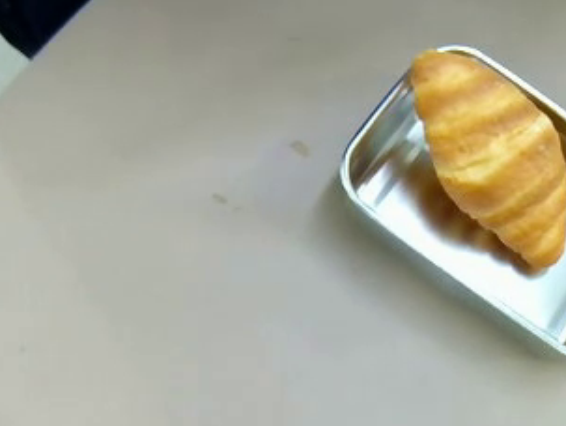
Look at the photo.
1. The surface at (x=389, y=221) and the surface at (x=316, y=23): which of them is farther from the lens?
The surface at (x=316, y=23)
2. What's the distance to the surface at (x=505, y=126) from the camera position in mm?
349mm
3. If I'm looking through this camera, how far away is the table at (x=185, y=301) in mm?
387mm
4. Can you tell if the surface at (x=101, y=417) is closer to the camera than the surface at (x=372, y=81)?
Yes
